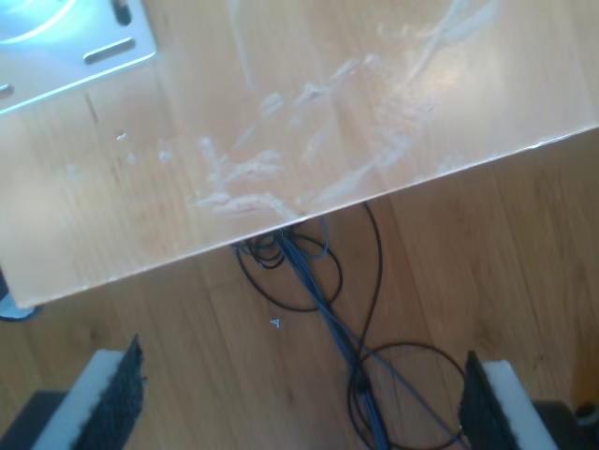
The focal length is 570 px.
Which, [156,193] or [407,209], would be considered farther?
[407,209]

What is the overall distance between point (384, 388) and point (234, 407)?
9.43 inches

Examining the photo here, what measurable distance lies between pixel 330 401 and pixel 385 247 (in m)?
0.257

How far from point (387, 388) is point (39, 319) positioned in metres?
0.558

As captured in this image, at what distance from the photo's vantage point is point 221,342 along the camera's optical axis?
2.945 ft

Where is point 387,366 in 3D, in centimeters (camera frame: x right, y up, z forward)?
(12.6, -22.3, 89.6)

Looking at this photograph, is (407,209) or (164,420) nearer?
(407,209)

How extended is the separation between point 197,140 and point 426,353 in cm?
66.5

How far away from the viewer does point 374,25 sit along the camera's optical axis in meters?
0.312

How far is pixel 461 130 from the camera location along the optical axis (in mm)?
315

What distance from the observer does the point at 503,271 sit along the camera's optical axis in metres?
0.866

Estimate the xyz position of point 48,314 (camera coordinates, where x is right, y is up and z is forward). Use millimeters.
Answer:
(-405, -143, 900)

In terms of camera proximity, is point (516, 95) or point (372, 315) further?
point (372, 315)

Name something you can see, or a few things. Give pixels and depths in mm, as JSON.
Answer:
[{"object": "metal bracket", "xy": [76, 48], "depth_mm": 321}, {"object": "wood floor", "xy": [524, 254], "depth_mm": 860}]

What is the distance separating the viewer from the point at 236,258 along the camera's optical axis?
87.3cm

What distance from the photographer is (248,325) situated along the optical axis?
0.891 m

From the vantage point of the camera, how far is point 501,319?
34.55 inches

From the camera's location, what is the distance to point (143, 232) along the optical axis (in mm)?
337
